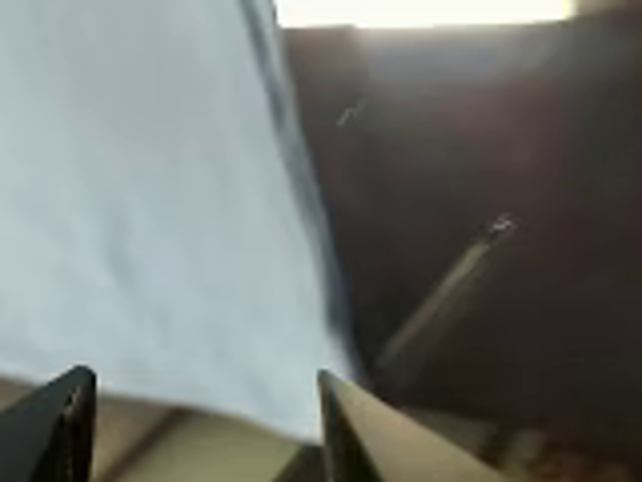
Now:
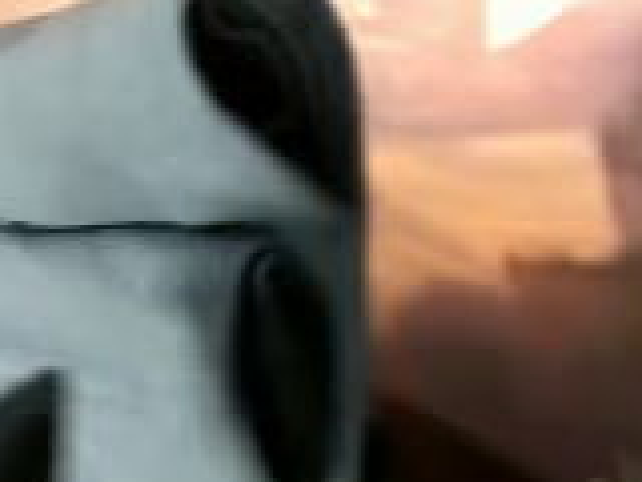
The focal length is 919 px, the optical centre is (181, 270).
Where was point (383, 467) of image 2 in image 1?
on the gripper
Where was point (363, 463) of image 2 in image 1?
on the gripper
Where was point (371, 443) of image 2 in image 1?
on the gripper
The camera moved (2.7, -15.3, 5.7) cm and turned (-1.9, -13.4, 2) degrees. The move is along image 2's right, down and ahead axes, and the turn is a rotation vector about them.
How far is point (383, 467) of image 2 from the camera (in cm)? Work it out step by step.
Match in image 1: it moves with the camera, so can't triangulate
Depth ≈ 14.0 cm
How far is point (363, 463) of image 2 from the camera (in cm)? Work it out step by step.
Match in image 1: it moves with the camera, so can't triangulate
Depth ≈ 15.1 cm
